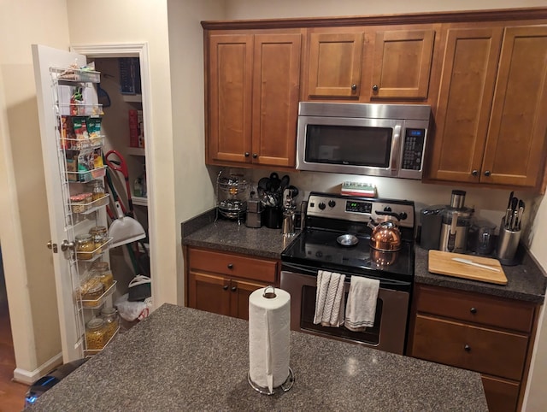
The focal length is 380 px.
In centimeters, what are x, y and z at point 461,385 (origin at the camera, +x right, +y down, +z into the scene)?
(59, 57, 121)

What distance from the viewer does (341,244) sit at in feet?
8.40

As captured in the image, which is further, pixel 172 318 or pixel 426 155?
pixel 426 155

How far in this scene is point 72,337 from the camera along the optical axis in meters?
2.38

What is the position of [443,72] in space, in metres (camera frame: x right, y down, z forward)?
(0.99, -0.78, 2.23)

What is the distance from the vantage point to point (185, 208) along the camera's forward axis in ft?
8.61

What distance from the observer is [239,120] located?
2.69 meters

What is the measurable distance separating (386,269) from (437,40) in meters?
1.35

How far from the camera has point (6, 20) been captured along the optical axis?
6.98ft

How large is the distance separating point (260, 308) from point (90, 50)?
222cm

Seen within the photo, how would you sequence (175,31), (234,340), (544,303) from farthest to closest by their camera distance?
(175,31)
(544,303)
(234,340)

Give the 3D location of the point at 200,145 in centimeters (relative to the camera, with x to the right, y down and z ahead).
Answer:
(-52, -43, 275)

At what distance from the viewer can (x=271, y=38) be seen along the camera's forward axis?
2494 millimetres

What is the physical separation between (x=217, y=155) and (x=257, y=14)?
1.09 metres

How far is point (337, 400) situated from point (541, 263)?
1.59 meters

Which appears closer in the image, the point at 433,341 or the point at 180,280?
the point at 433,341

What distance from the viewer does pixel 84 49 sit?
2479 millimetres

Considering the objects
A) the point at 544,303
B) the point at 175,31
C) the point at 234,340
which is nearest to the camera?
the point at 234,340

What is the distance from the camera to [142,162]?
3.41 metres

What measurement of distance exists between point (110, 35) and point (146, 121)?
58 cm

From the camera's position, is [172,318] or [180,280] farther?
[180,280]

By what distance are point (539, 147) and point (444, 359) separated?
131cm

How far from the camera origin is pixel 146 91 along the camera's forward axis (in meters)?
2.36
